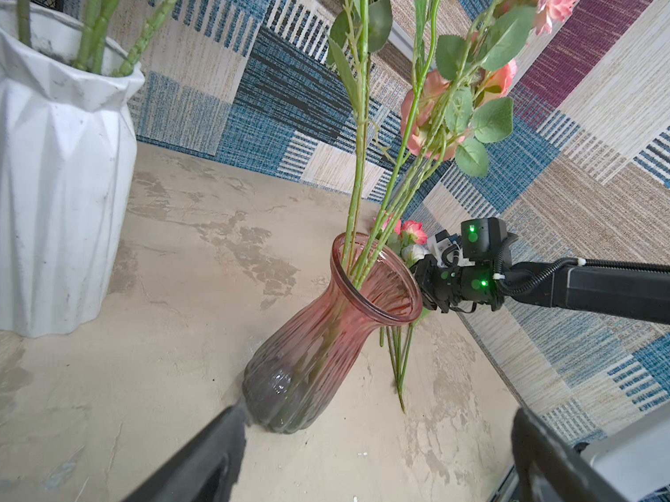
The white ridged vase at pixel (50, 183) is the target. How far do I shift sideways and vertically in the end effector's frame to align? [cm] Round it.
21 centimetres left, 4 centimetres up.
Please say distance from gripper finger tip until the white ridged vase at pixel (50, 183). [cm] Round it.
25 centimetres.
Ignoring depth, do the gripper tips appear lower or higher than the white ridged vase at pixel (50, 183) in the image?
Lower.
